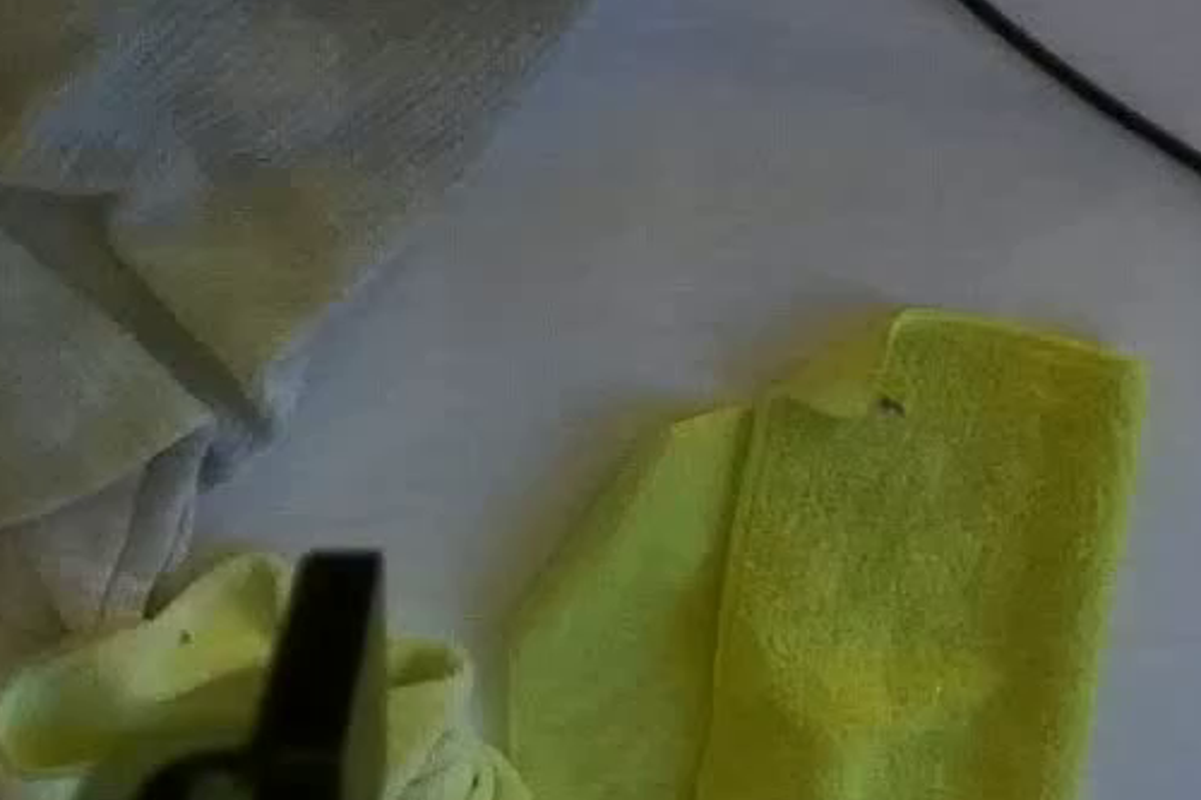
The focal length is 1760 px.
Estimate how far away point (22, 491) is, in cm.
58.1
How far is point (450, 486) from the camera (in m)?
0.597
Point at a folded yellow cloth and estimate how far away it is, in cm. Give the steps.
Position in the image: (933, 745)
Endpoints: (519, 610), (1090, 706)
Apparent span = sqrt((1090 - 519)^2 + (706 - 610)^2) = 579 px
True span: about 21.0 cm
Distance from the camera = focal length * true span / apparent span = 1760 * 21.0 / 579 = 63.8 cm
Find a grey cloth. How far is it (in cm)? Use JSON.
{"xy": [210, 51], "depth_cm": 54.7}
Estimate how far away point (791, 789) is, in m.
0.628
